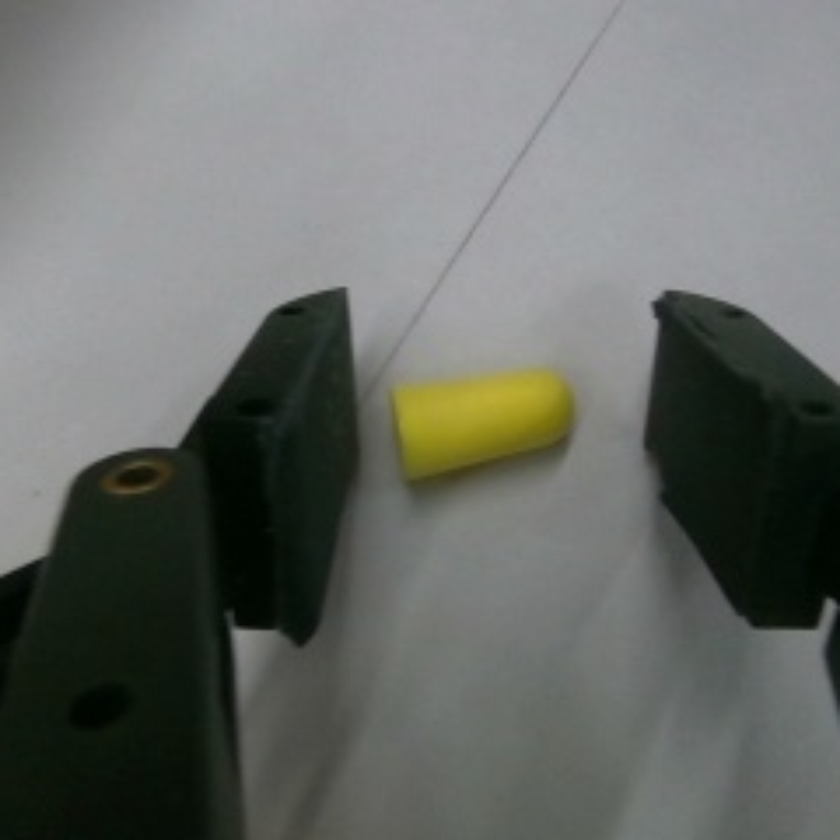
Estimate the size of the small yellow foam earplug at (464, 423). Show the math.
True size ≈ 2.3 cm
Edge pixels: (401, 433), (570, 407)
Size in pixels = sqrt((570 - 401)^2 + (433 - 407)^2) = 171 px
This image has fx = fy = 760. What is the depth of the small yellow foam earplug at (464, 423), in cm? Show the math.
Depth = focal length * true size / size in pixels = 760 * 2.3 / 171 = 10.2 cm
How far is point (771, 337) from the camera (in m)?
0.082
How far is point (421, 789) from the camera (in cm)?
9.5
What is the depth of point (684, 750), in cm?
9.7
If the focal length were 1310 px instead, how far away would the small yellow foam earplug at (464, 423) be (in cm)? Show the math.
Depth = focal length * true size / size in pixels = 1310 * 2.3 / 171 = 17.6 cm
